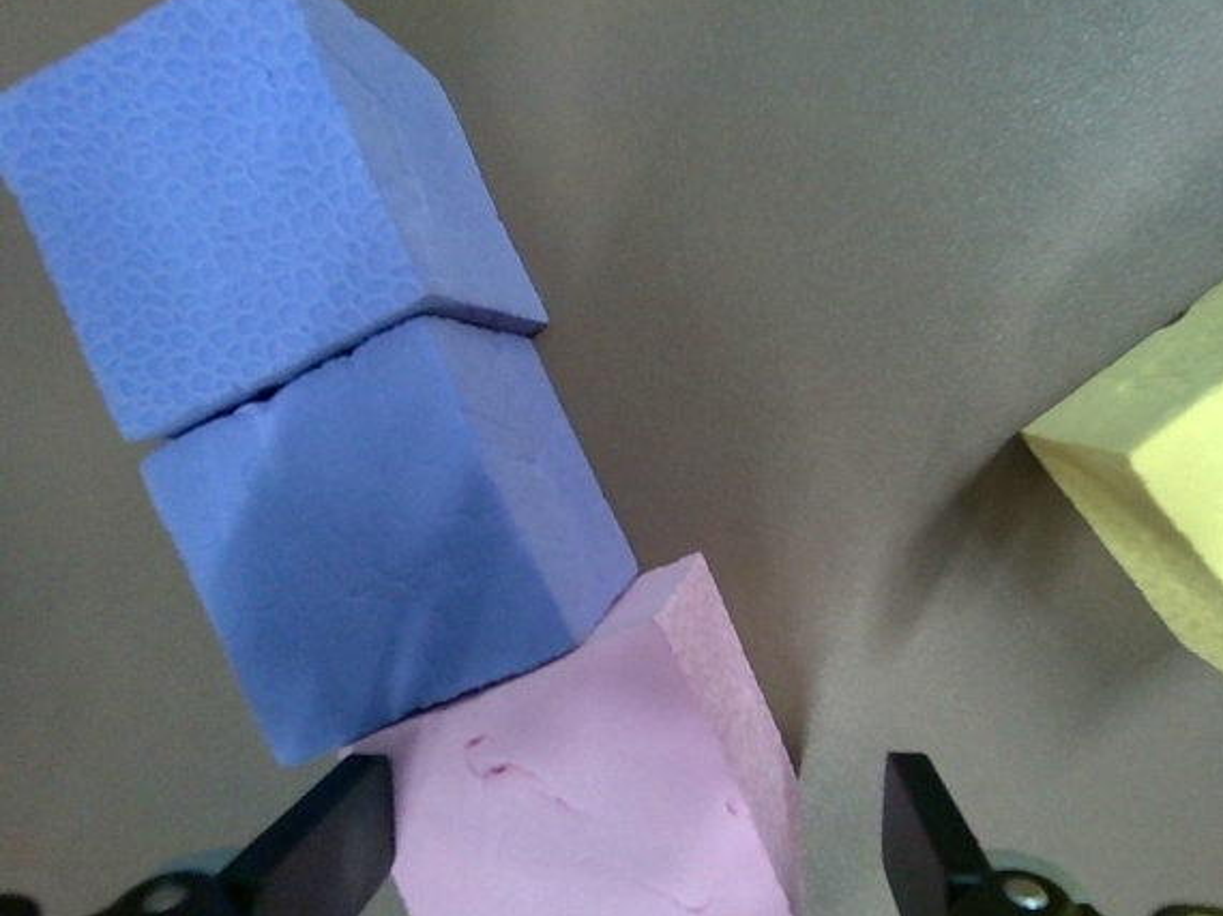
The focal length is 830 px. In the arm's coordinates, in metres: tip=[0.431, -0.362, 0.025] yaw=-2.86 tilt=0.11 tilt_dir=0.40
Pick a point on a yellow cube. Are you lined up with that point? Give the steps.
Yellow cube: pixel (1213, 455)
Spot straight below the gripper: (641, 795)
Gap right in the image ~ 0.091 m
Gap up in the image ~ 0.069 m
Image right, in the arm's axes = (cos(yaw), sin(yaw)) = (cos(-2.86), sin(-2.86)) = (-0.961, -0.278)
Image up, in the arm's axes = (-sin(yaw), cos(yaw)) = (0.278, -0.961)
Move = gap right * image right + gap up * image up = 0.091 * (-0.961, -0.278) + 0.069 * (0.278, -0.961) = (-0.068, -0.092) m
Target = tip + move = (0.431, -0.362) + (-0.068, -0.092) = (0.363, -0.454) m
Length of the move = sqrt((-0.068)**2 + (-0.092)**2) = 0.114 m
Lined up (within 0.02 m)? 0.114 >= 0.02, so no
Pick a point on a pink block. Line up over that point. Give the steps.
Pink block: pixel (597, 809)
Spot straight below the gripper: (641, 795)
Gap right in the image ~ -0.002 m
Gap up in the image ~ 0.011 m
Image right, in the arm's axes = (cos(yaw), sin(yaw)) = (cos(-2.86), sin(-2.86)) = (-0.961, -0.278)
Image up, in the arm's axes = (-sin(yaw), cos(yaw)) = (0.278, -0.961)
Move = gap right * image right + gap up * image up = -0.002 * (-0.961, -0.278) + 0.011 * (0.278, -0.961) = (0.005, -0.010) m
Target = tip + move = (0.431, -0.362) + (0.005, -0.010) = (0.436, -0.372) m
Length of the move = sqrt(0.005**2 + (-0.010)**2) = 0.011 m
Already lined up (within 0.02 m)? 0.011 < 0.02, so yes
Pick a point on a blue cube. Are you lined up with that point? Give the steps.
Blue cube: pixel (245, 181)
Spot straight below the gripper: (641, 795)
Gap right in the image ~ -0.056 m
Gap up in the image ~ 0.114 m
Image right, in the arm's axes = (cos(yaw), sin(yaw)) = (cos(-2.86), sin(-2.86)) = (-0.961, -0.278)
Image up, in the arm's axes = (-sin(yaw), cos(yaw)) = (0.278, -0.961)
Move = gap right * image right + gap up * image up = -0.056 * (-0.961, -0.278) + 0.114 * (0.278, -0.961) = (0.086, -0.094) m
Target = tip + move = (0.431, -0.362) + (0.086, -0.094) = (0.517, -0.456) m
Length of the move = sqrt(0.086**2 + (-0.094)**2) = 0.127 m
Lined up (within 0.02 m)? 0.127 >= 0.02, so no
